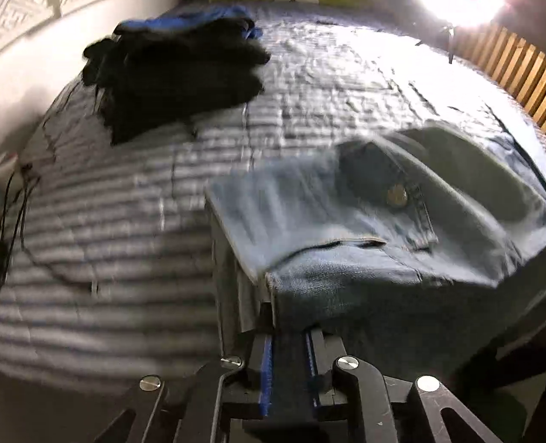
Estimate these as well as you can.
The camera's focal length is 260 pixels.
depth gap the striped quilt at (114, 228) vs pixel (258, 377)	17.9 cm
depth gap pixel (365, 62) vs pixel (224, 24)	21.6 cm
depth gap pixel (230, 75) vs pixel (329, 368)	25.1 cm
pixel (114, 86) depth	27.2 cm
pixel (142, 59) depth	27.0 cm
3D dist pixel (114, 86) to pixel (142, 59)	5.2 cm
